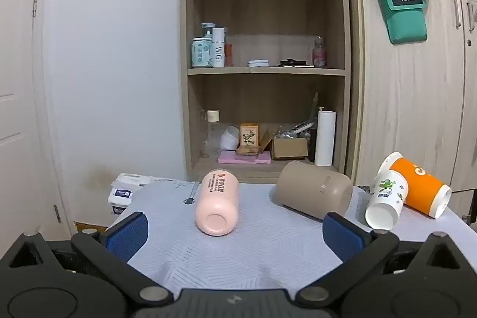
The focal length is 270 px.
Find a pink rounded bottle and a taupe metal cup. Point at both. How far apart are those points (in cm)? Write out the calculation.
Pink rounded bottle: at (217, 199), depth: about 35.3 cm
Taupe metal cup: at (313, 189), depth: about 38.1 cm
Difference across the image: about 13.6 cm
Depth difference = 38.1 - 35.3 = 2.8 cm
Distance = sqrt(difference across the image^2 + depth difference^2) = sqrt(13.6^2 + 2.8^2) = 13.9 cm
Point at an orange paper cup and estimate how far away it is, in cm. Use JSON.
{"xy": [429, 195], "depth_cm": 36.1}
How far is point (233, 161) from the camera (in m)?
0.905
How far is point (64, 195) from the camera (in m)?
1.305
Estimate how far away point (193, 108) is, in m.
0.848
